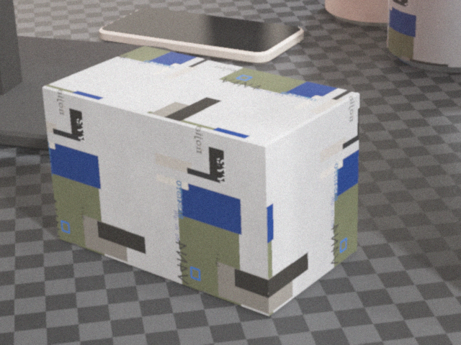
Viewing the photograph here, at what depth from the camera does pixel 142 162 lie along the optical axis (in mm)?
488

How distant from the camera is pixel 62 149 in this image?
519 mm

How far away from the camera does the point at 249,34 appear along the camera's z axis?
0.808m

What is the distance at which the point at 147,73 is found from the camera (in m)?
0.522

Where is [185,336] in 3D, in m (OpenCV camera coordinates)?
(-0.019, 0.068, 0.463)

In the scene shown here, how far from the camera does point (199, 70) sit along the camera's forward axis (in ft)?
1.718

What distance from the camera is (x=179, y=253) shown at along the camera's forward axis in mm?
494

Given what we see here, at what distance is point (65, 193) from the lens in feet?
1.734

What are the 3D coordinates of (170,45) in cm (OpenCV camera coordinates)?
(-4.3, -9.1, 80.1)

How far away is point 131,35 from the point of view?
81.6 centimetres

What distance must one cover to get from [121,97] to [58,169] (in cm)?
5.5

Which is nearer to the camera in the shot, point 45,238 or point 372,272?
point 372,272

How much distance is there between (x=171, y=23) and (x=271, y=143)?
16.21 inches

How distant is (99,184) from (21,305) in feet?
0.214

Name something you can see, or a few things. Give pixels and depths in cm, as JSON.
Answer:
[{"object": "box", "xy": [206, 172], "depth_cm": 46.6}]

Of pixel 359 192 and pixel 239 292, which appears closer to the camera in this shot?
pixel 239 292

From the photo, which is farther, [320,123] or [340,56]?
[340,56]

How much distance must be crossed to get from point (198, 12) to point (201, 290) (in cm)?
43.7
